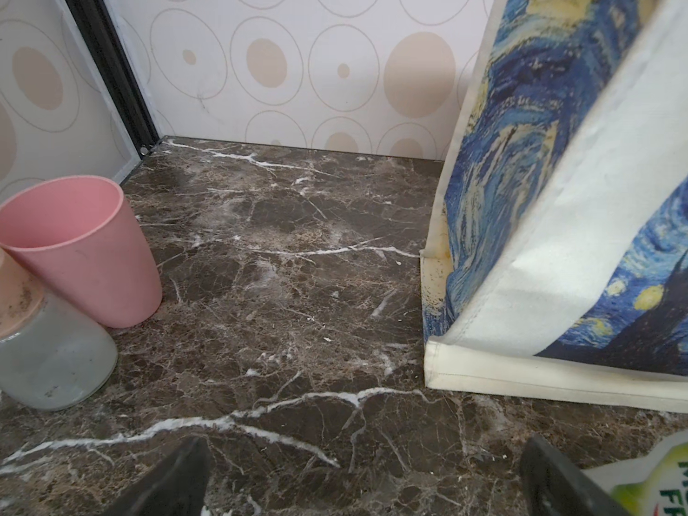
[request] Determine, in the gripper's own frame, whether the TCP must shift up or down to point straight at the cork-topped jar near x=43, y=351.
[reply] down
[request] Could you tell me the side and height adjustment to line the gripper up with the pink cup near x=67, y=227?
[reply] 23.5 cm to the left, 1.0 cm up
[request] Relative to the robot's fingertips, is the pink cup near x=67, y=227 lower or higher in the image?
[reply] higher
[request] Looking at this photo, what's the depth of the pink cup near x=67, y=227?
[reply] 24.8 cm
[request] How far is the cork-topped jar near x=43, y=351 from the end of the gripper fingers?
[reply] 23.4 cm
